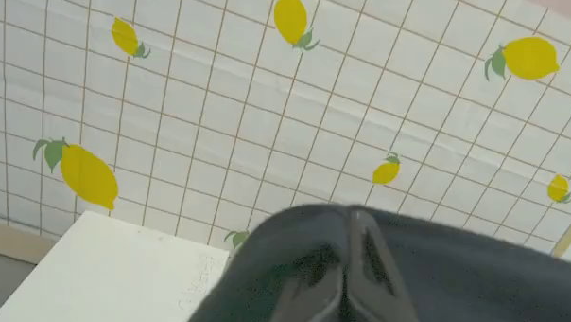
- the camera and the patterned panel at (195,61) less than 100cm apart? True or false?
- True.
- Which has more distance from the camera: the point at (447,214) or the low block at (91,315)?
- The point at (447,214).
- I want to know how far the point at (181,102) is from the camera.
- About 58.9cm.
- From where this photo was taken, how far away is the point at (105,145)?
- About 62.7cm.
